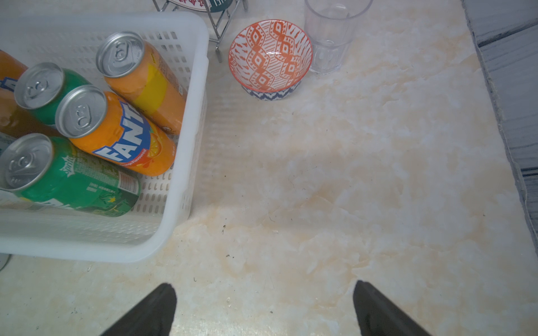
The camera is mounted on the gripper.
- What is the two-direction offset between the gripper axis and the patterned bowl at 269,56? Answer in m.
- 0.004 meters to the right and 0.113 meters up.
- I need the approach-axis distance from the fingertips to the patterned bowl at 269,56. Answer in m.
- 0.287 meters.
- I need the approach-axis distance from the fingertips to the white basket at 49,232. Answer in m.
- 0.078 meters.
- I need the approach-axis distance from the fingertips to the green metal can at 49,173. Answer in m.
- 0.088 meters.
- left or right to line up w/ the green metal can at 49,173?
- Left.
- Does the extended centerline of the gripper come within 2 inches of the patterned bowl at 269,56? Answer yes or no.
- No.
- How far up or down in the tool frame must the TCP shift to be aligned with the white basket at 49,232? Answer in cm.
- 4.1 centimeters down.
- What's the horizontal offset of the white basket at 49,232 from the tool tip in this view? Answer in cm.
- 21.5 centimeters to the left.
